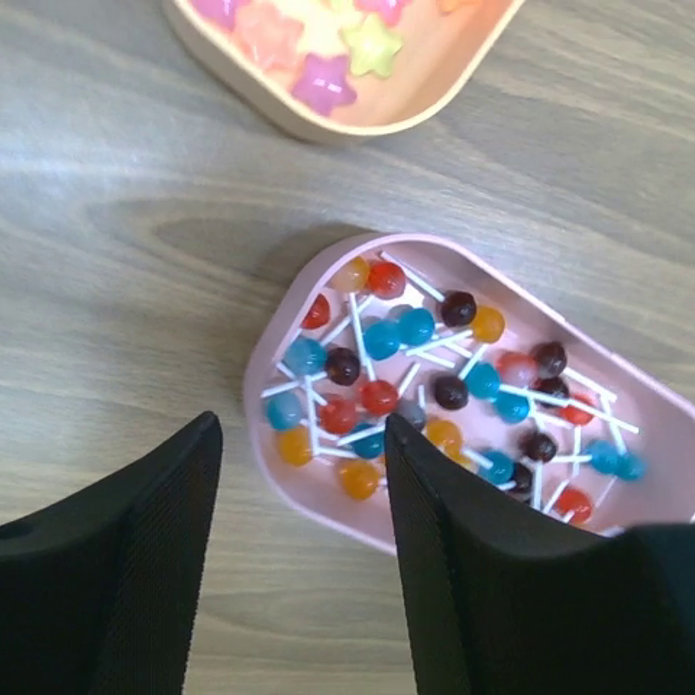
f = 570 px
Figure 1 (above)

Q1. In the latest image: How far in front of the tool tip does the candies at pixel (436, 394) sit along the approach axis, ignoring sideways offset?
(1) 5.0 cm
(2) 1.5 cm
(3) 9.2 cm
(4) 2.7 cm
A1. 1

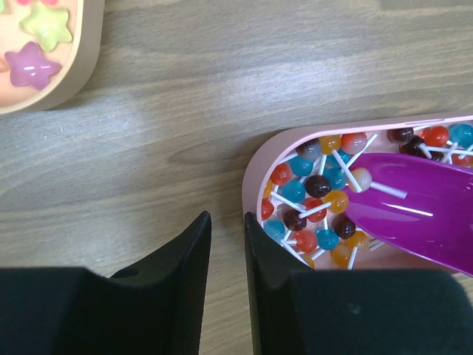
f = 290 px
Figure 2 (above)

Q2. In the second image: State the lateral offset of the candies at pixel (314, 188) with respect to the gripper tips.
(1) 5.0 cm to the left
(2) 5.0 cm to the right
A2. 2

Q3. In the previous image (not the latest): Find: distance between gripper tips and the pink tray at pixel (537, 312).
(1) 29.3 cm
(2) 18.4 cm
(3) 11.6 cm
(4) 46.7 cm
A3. 3

